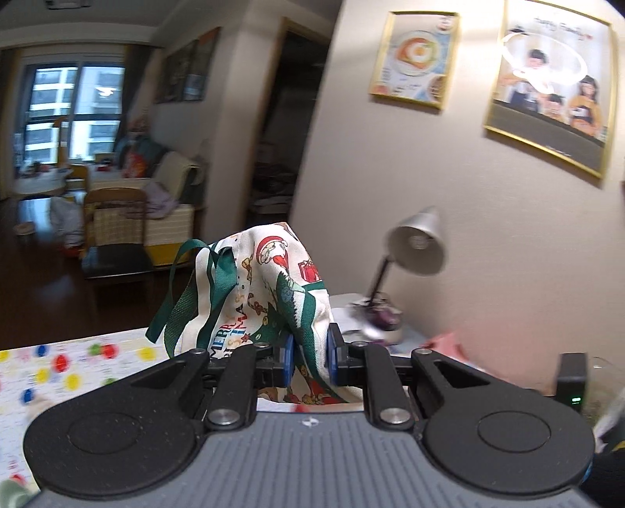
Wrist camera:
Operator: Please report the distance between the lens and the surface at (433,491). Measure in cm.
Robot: 3.6 cm
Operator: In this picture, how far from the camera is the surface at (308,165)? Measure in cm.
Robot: 125.6 cm
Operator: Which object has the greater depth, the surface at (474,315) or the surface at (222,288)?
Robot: the surface at (474,315)
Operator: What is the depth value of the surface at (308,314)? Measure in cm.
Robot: 12.8 cm
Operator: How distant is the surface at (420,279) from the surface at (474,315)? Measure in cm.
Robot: 22.1 cm
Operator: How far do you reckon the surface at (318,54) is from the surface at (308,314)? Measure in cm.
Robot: 283.2 cm
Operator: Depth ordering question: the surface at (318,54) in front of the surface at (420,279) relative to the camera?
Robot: no
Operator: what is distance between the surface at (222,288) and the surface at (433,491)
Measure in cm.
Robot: 14.1 cm
